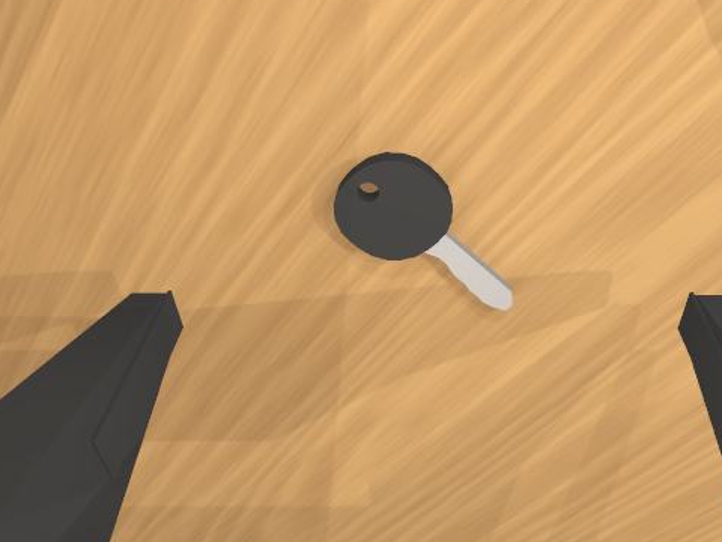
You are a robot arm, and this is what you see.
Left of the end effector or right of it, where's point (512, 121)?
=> right
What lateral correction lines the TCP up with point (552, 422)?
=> right: 1.2 inches
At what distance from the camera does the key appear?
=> 4.5 inches
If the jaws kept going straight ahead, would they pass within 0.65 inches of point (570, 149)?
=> nope
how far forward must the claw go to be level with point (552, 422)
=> 0.4 inches
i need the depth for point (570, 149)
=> 4.3 inches
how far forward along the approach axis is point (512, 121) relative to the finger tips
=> 0.5 inches
